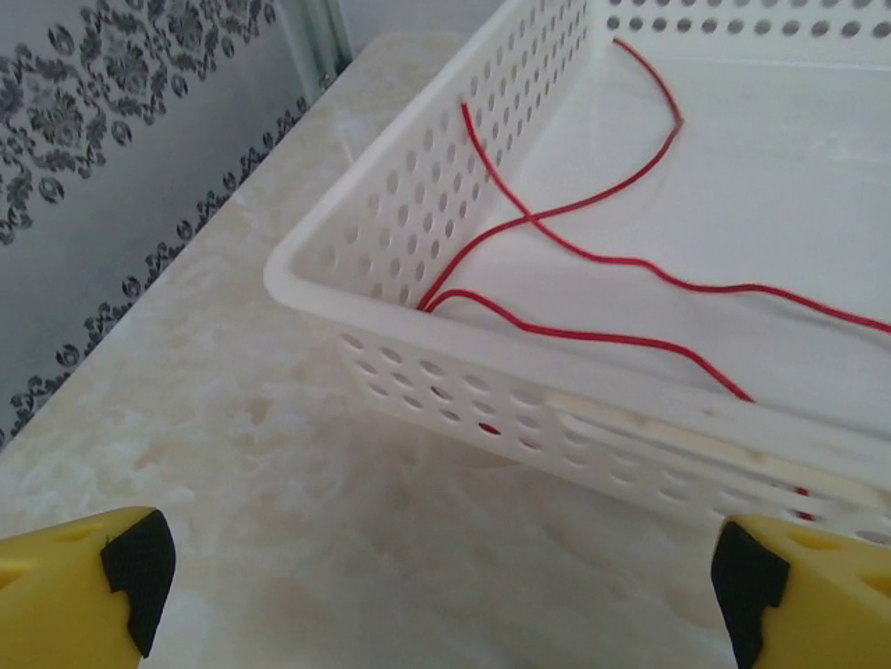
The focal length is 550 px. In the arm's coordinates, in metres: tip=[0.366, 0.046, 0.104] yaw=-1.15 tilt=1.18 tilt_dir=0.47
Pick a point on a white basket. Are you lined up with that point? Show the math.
White basket: pixel (777, 163)
Spot straight below the gripper: (477, 658)
Error right in the image ~ 0.162 m
Error up in the image ~ 0.213 m
Image right, in the arm's axes = (cos(yaw), sin(yaw)) = (cos(-1.15), sin(-1.15)) = (0.408, -0.913)
Image up, in the arm's axes = (-sin(yaw), cos(yaw)) = (0.913, 0.408)
Move = error right * image right + error up * image up = 0.162 * (0.408, -0.913) + 0.213 * (0.913, 0.408) = (0.261, -0.061) m
New position = tip + move = (0.366, 0.046) + (0.261, -0.061) = (0.627, -0.015) m
Length of the move = sqrt(0.261**2 + (-0.061)**2) = 0.268 m
Lined up (within 0.02 m)? 0.268 >= 0.02, so no
